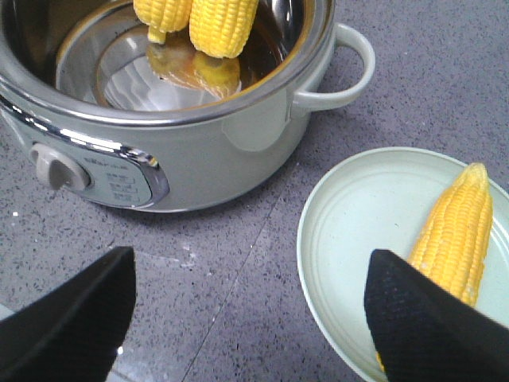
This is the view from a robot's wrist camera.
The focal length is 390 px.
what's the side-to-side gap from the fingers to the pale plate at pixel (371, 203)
10.3cm to the right

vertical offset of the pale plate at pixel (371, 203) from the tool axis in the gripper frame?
7.1cm down

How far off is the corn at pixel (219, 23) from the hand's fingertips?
Around 23.7cm

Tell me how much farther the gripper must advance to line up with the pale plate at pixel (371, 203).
Around 20.8cm

